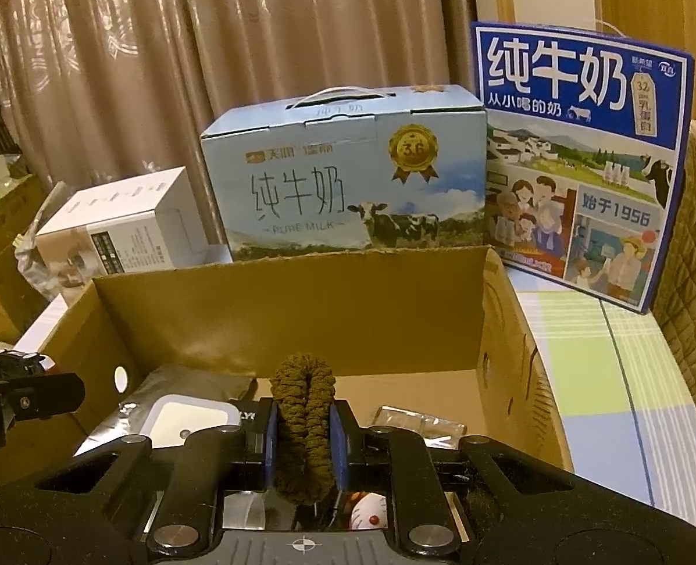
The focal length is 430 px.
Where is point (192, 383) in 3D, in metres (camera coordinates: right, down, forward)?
(-0.129, 0.084, 0.340)

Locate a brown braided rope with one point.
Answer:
[304,428]

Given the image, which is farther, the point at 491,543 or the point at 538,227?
the point at 538,227

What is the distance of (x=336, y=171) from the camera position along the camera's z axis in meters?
0.403

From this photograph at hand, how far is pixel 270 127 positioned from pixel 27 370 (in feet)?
0.978

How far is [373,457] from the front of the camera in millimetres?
90

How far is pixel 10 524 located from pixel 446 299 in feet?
1.026

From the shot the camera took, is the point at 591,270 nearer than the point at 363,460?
No

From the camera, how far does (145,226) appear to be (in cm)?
43.6

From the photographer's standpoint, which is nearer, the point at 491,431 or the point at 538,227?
the point at 491,431

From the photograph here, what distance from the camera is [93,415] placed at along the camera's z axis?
1.001 ft

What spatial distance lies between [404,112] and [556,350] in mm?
262

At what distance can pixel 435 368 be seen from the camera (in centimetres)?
37.5

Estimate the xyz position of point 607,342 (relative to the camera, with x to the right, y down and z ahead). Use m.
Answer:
(0.264, 0.056, 0.381)

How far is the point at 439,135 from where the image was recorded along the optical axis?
1.240ft

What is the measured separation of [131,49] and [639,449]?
1.595 m

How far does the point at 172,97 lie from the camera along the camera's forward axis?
1305mm

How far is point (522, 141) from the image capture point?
407mm
